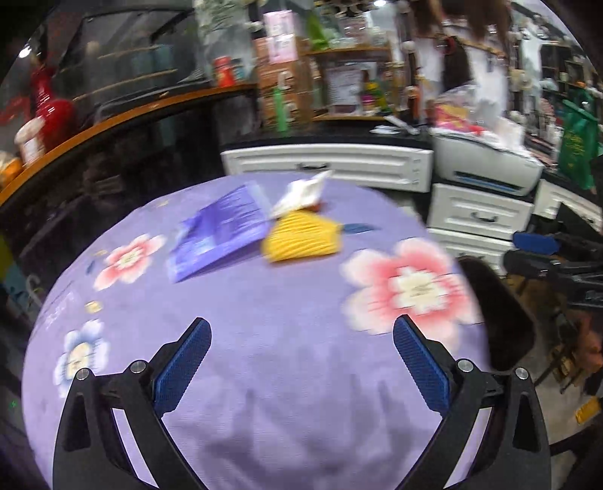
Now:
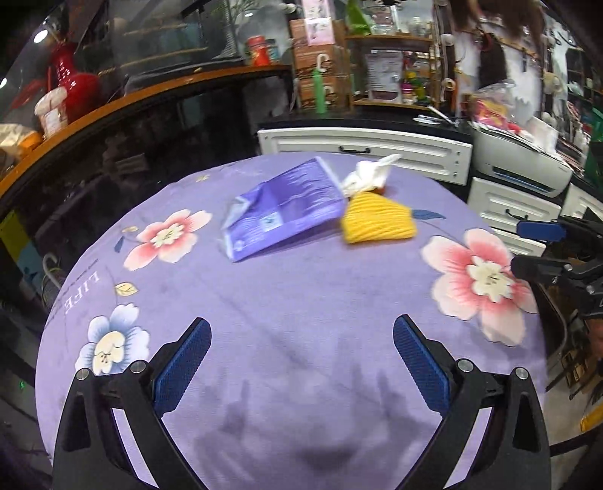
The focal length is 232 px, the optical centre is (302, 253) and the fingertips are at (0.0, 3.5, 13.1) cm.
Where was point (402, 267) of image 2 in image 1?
[319, 283]
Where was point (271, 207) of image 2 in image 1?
[207, 231]
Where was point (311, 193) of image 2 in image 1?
[240, 216]
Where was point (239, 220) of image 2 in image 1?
[180, 245]
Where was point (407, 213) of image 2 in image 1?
[333, 228]
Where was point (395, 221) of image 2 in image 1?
[318, 238]
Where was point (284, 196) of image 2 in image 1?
[219, 221]
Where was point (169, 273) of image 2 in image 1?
[127, 292]
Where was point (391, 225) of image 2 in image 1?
[312, 242]
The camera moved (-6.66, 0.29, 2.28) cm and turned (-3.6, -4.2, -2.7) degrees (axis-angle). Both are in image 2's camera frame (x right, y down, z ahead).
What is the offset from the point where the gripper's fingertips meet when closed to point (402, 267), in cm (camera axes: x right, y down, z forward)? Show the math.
Same point in image 1: (319, 283)
Lens distortion: too large to triangulate
Estimated depth: about 22.2 cm
Right of the camera: about 10.3 cm
Down from the camera: about 1.5 cm
From the fingertips = (right, down, depth) - fingertips = (10.3, 1.5, 22.2) - (0.0, 3.5, 13.1) = (10.3, -2.0, 9.1) cm
Between the fingers? no
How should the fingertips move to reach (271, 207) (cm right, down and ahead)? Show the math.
Same point in image 1: (207, 231)
Lens distortion: too large to triangulate
Estimated depth: about 27.1 cm
Right of the camera = (x - centre x) * depth / focal length = (271 - 302) * 27.1 / 232 = -3.6 cm
Down from the camera = (y - centre y) * depth / focal length = (207 - 253) * 27.1 / 232 = -5.4 cm
From the fingertips = (right, down, depth) - fingertips = (-3.6, -5.4, 27.1) - (0.0, 3.5, 13.1) = (-3.6, -8.9, 14.0) cm
Between the fingers? no
